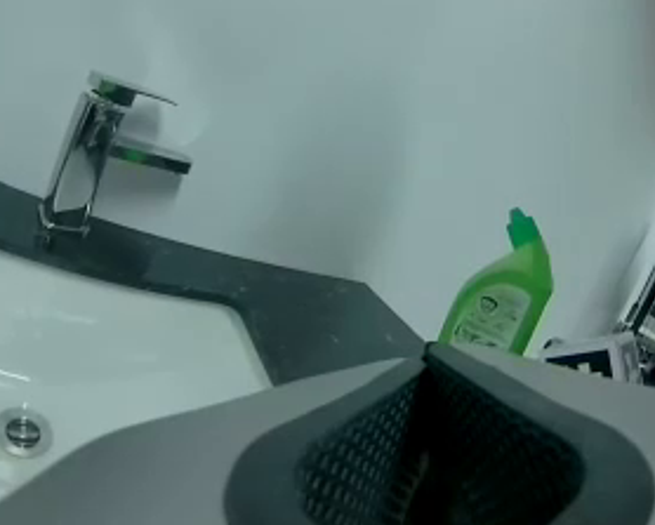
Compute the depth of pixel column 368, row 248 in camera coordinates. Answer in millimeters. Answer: 699 millimeters
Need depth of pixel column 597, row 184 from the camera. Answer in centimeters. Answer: 113.2 centimeters
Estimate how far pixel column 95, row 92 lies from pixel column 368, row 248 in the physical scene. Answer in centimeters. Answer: 51.3 centimeters
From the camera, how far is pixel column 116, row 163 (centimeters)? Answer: 43.1 centimeters
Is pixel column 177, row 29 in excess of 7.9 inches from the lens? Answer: Yep
